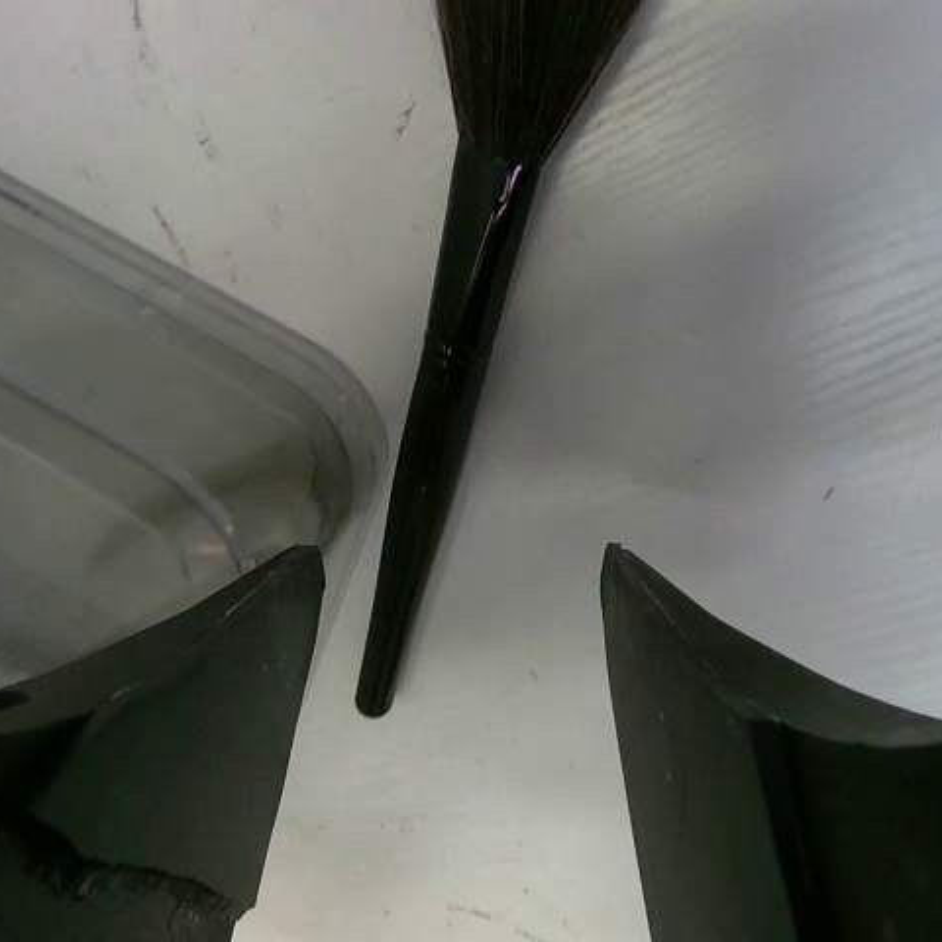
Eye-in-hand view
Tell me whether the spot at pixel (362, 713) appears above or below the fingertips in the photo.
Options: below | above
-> below
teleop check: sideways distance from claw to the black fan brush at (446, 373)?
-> Left 0.3 cm.
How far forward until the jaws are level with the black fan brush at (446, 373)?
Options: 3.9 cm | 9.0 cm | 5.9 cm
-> 3.9 cm
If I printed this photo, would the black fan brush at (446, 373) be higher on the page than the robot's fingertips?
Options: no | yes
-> yes
